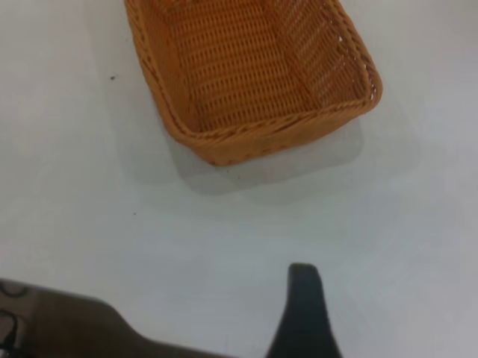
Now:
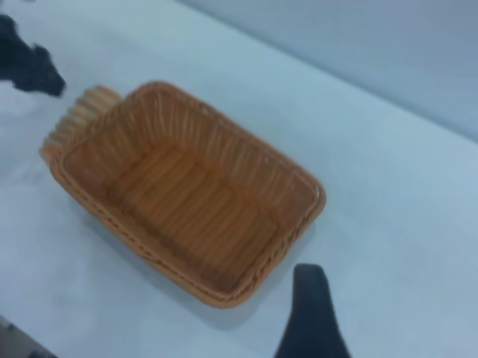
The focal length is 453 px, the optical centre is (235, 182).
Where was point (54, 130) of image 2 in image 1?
out of view
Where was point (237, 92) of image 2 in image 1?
out of view
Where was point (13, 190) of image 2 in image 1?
out of view
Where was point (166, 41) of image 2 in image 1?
out of view
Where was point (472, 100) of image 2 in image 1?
out of view
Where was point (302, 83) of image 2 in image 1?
out of view
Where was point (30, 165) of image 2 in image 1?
out of view
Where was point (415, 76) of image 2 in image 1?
out of view
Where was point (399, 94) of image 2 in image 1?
out of view
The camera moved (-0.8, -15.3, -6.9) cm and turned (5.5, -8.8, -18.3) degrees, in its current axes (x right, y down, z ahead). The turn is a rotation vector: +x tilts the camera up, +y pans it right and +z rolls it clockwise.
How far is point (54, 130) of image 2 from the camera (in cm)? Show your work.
Same point in image 1: out of view, so can't triangulate
Estimated depth ≈ 68.7 cm
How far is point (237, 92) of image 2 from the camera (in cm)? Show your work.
Same point in image 1: out of view, so can't triangulate
Estimated depth ≈ 74.5 cm
